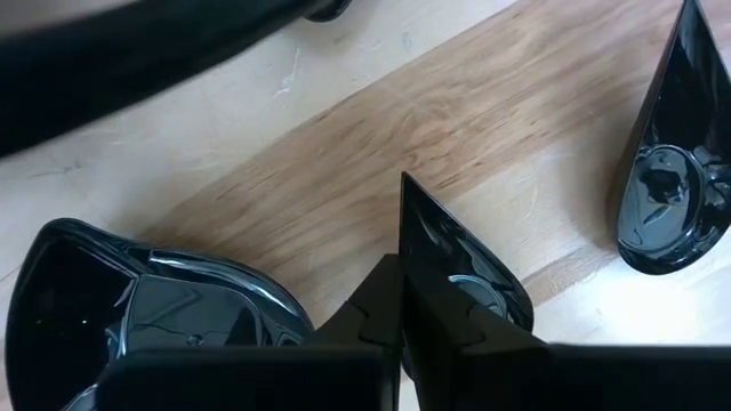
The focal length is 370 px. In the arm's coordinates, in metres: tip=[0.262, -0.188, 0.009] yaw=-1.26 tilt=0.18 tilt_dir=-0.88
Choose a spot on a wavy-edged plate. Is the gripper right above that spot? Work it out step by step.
Wavy-edged plate: at (103, 308)
Spot straight below the gripper: (387, 248)
Gap right in the image ≈ -0.085 m
Gap up in the image ≈ -0.005 m
Image right, in the arm's axes = (cos(yaw), sin(yaw)) = (cos(-1.26), sin(-1.26)) = (0.306, -0.952)
Image up, in the arm's axes = (-sin(yaw), cos(yaw)) = (0.952, 0.306)
Move = gap right × image right + gap up × image up = -0.085 × (0.306, -0.952) + (-0.005) × (0.952, 0.306) = (-0.031, 0.079) m
Goal = tip + move = (0.262, -0.188) + (-0.031, 0.079) = (0.231, -0.109) m
Length of the move = √((-0.031)² + 0.079²) = 0.085 m
Lined up (within 0.02 m)? 0.085 ≥ 0.02, so no
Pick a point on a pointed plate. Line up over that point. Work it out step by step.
Pointed plate: at (464, 274)
Spot straight below the gripper: (387, 248)
Gap right in the image ≈ 0.023 m
Gap up in the image ≈ -0.005 m
Image right, in the arm's axes = (cos(yaw), sin(yaw)) = (cos(-1.26), sin(-1.26)) = (0.306, -0.952)
Image up, in the arm's axes = (-sin(yaw), cos(yaw)) = (0.952, 0.306)
Move = gap right × image right + gap up × image up = 0.023 × (0.306, -0.952) + (-0.005) × (0.952, 0.306) = (0.002, -0.023) m
Goal = tip + move = (0.262, -0.188) + (0.002, -0.023) = (0.264, -0.211) m
Length of the move = √(0.002² + (-0.023)²) = 0.023 m
Lined up to begin with (within 0.02 m)? 0.023 ≥ 0.02, so no
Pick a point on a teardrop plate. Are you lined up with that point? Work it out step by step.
Teardrop plate: at (675, 171)
Spot straight below the gripper: (387, 248)
Gap right in the image ≈ 0.095 m
Gap up in the image ≈ 0.026 m
Image right, in the arm's axes = (cos(yaw), sin(yaw)) = (cos(-1.26), sin(-1.26)) = (0.306, -0.952)
Image up, in the arm's axes = (-sin(yaw), cos(yaw)) = (0.952, 0.306)
Move = gap right × image right + gap up × image up = 0.095 × (0.306, -0.952) + 0.026 × (0.952, 0.306) = (0.054, -0.082) m
Goal = tip + move = (0.262, -0.188) + (0.054, -0.082) = (0.316, -0.270) m
Length of the move = √(0.054² + (-0.082)²) = 0.098 m
Lined up (within 0.02 m)? 0.098 ≥ 0.02, so no
